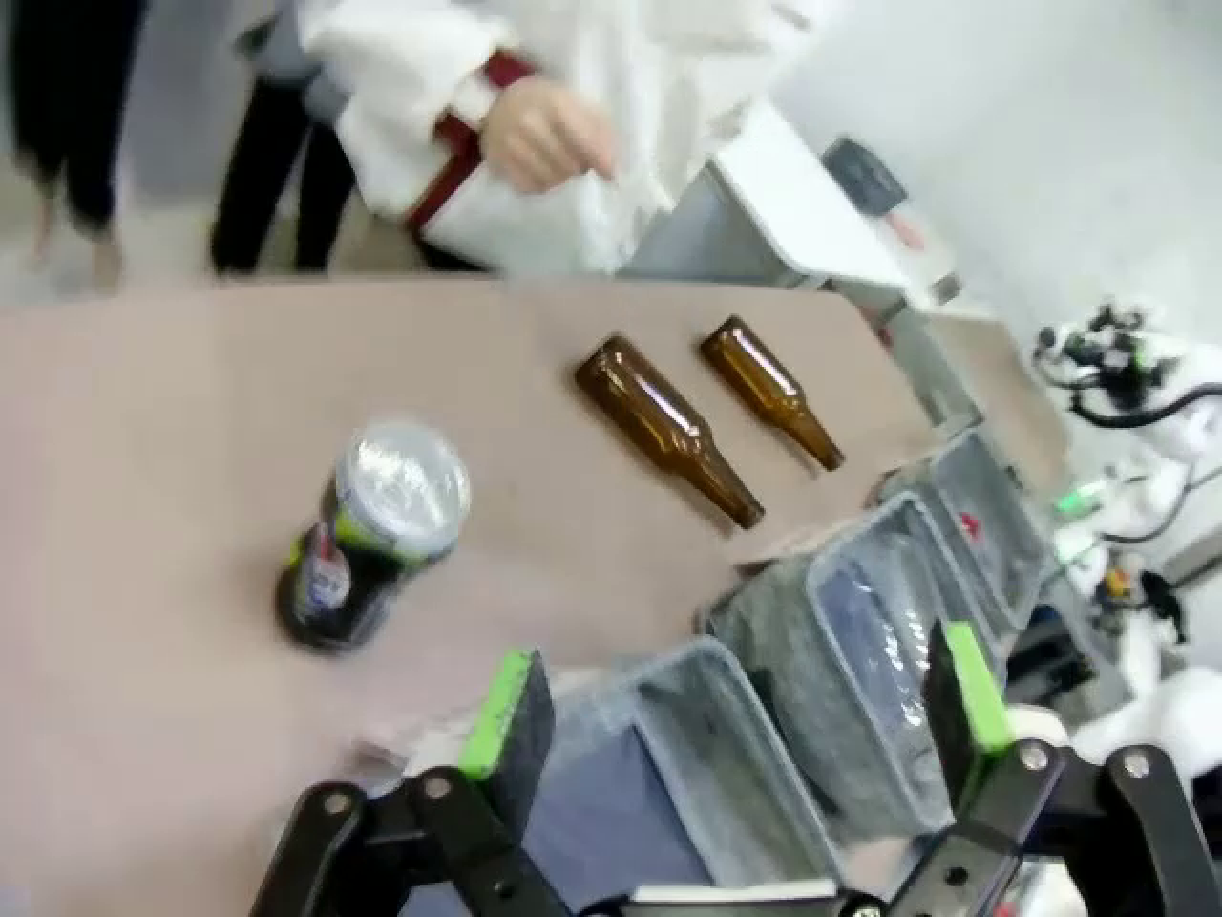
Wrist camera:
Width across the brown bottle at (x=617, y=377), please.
about 5.0 cm
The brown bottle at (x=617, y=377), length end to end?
about 19.2 cm
